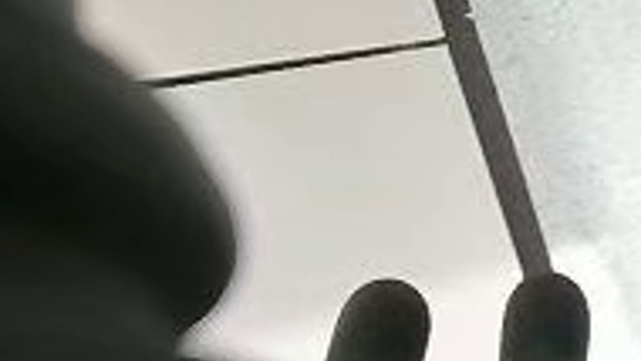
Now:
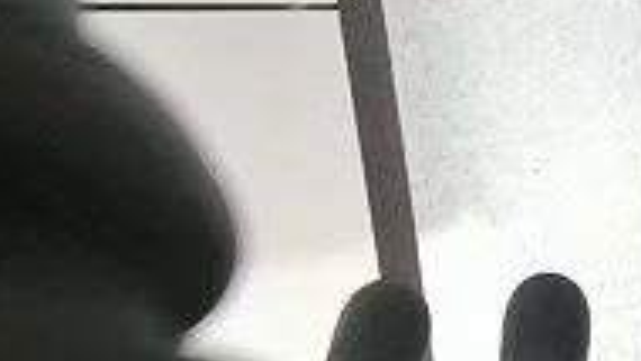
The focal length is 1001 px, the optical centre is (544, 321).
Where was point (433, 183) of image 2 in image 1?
[558, 200]
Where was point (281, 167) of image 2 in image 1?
[419, 204]
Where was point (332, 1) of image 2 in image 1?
[438, 37]
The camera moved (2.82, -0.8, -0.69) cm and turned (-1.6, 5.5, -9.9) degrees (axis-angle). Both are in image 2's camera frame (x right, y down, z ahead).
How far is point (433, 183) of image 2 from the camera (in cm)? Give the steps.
In image 1: (558, 200)
Lens distortion: small
With the camera's turn undone = (558, 200) rotated by (1.6, -5.5, 9.9) degrees = (485, 167)
Disparity in x = 485 - 433 = 52 px
Pixels from centre = 485 - 544 = -59 px
Depth = (focal length · move right - pixels from centre · move ahead) / disparity = (1001 · 2.82 - (-59) · (-0.69)) / 52 = (2822.82 - 40.71) / 52 = 2782.11 / 52 = 53.5 cm
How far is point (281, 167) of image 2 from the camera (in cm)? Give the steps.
In image 1: (419, 204)
Lens distortion: small
With the camera's turn undone = (419, 204) rotated by (1.6, -5.5, 9.9) degrees = (345, 145)
Disparity in x = 345 - 281 = 64 px
Pixels from centre = 345 - 544 = -199 px
Depth = (focal length · move right - pixels from centre · move ahead) / disparity = (1001 · 2.82 - (-199) · (-0.69)) / 64 = (2822.82 - 137.31) / 64 = 2685.51 / 64 = 42.0 cm
